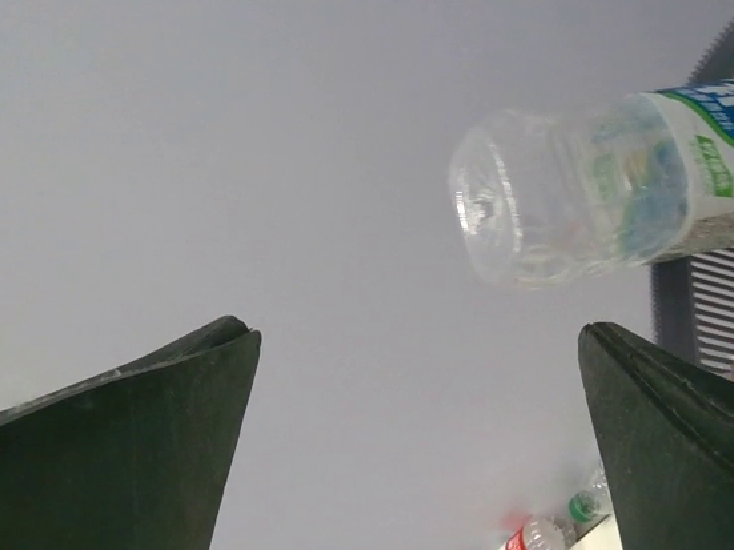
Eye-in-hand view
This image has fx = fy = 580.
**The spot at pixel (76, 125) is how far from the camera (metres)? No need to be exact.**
0.41

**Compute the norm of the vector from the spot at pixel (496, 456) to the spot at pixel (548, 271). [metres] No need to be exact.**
0.52

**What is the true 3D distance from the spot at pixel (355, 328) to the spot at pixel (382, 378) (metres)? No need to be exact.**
0.08

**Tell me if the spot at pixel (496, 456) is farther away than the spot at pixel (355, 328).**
Yep

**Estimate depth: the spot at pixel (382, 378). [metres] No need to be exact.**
0.58

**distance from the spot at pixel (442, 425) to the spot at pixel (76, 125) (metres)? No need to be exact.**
0.45

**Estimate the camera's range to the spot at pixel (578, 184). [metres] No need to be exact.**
0.19

